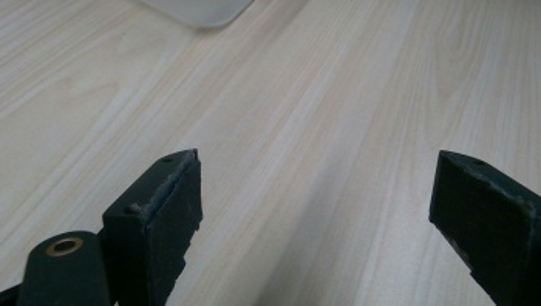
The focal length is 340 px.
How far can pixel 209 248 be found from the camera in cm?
14.3

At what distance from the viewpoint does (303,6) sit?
0.233 metres

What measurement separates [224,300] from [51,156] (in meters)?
0.101

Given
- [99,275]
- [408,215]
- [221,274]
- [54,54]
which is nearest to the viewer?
[99,275]

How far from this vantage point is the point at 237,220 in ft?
0.493

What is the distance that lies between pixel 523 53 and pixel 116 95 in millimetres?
281

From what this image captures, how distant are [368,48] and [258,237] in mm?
146

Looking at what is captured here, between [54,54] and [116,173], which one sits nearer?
[116,173]

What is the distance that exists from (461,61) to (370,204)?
13.9 cm

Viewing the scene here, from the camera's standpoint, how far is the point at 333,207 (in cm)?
15.9

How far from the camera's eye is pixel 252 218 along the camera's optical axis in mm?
151

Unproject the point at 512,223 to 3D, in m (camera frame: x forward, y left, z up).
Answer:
(0.063, -0.047, -0.014)

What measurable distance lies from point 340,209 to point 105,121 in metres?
0.122

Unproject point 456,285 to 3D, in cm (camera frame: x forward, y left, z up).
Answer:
(14.6, -8.4, -5.9)

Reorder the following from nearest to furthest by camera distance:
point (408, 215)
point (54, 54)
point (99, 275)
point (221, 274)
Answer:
point (99, 275) < point (221, 274) < point (408, 215) < point (54, 54)

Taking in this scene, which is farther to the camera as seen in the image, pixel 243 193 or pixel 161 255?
pixel 243 193

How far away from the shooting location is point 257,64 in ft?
0.656

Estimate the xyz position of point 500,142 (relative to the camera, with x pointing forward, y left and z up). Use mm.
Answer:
(192, -137, 6)

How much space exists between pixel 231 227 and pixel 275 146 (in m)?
0.048

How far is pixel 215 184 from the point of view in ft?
0.517

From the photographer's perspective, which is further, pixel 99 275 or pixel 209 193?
pixel 209 193

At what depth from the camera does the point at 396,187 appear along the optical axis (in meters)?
0.168

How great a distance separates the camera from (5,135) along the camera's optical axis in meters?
0.158
